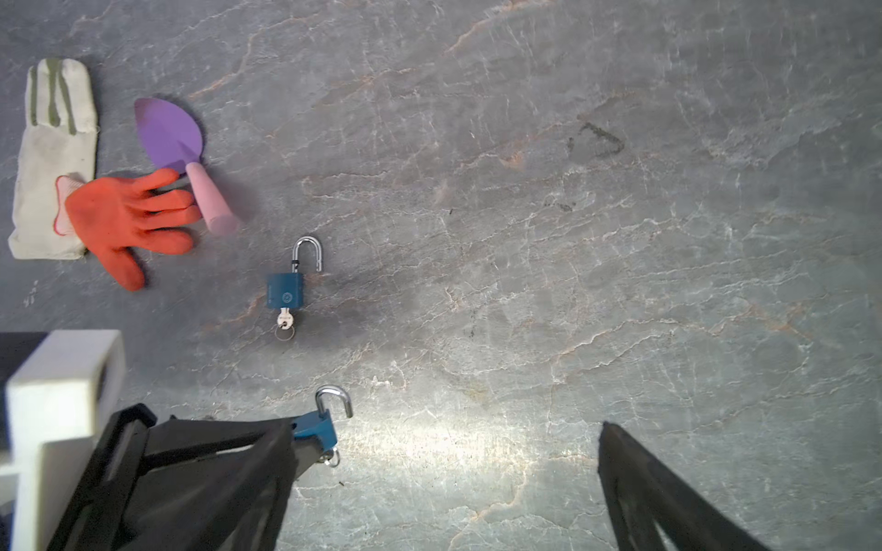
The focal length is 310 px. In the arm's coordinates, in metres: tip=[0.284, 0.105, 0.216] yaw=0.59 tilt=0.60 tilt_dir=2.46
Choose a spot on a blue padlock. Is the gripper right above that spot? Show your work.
Blue padlock: pixel (283, 283)
Spot straight below the gripper: (485, 343)
Offset right in the picture ≈ -0.208 m
Offset up in the picture ≈ 0.055 m
Picture right, in the arm's axes = (cos(yaw), sin(yaw)) = (cos(0.59), sin(0.59)) = (0.831, 0.556)
Picture up, in the arm's axes = (-sin(yaw), cos(yaw)) = (-0.556, 0.831)
Move = offset right × picture right + offset up × picture up = -0.208 × (0.831, 0.556) + 0.055 × (-0.556, 0.831) = (-0.203, -0.070) m
Target = tip + move = (0.284, 0.105) + (-0.203, -0.070) = (0.081, 0.035) m
Distance to move = √((-0.203)² + (-0.070)²) = 0.215 m
Lined up (within 0.02 m)? 0.215 ≥ 0.02, so no
